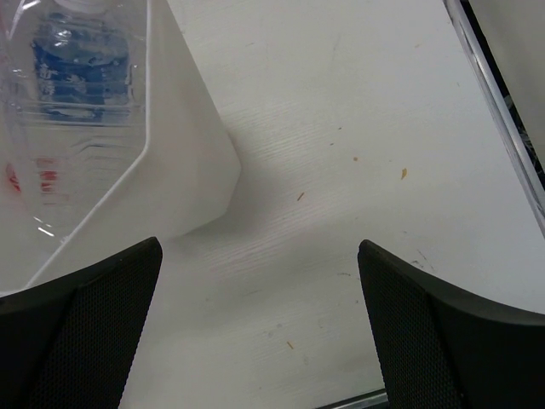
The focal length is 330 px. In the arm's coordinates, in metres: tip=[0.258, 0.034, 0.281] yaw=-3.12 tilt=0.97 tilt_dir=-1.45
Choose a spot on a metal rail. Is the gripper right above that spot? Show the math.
Metal rail: pixel (501, 126)
Spot straight below the gripper: (298, 239)
Error right in the picture ≈ 0.247 m
Error up in the picture ≈ 0.139 m
Picture right, in the arm's axes = (cos(yaw), sin(yaw)) = (cos(-3.12), sin(-3.12)) = (-1.000, -0.022)
Picture up, in the arm's axes = (-sin(yaw), cos(yaw)) = (0.022, -1.000)
Move = error right · picture right + error up · picture up = 0.247 · (-1.000, -0.022) + 0.139 · (0.022, -1.000) = (-0.244, -0.144) m
Target = tip + move = (0.258, 0.034) + (-0.244, -0.144) = (0.014, -0.110) m
Length of the move = √((-0.244)² + (-0.144)²) = 0.283 m
Lined up (within 0.02 m)? 0.283 ≥ 0.02, so no
